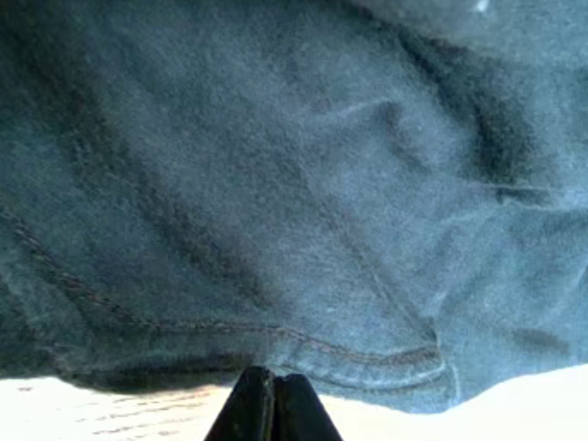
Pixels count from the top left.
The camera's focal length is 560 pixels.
Distance from camera to the spot at (501, 333) minus distance to the spot at (528, 157): what is it?
About 1.6 in.
Distance from camera to the spot at (395, 271) minus distance to the spot at (314, 433): what is it?
About 2.3 in.
Distance from camera to the spot at (535, 205) minus distance to the spot at (270, 345): what is it?
About 1.1 in.
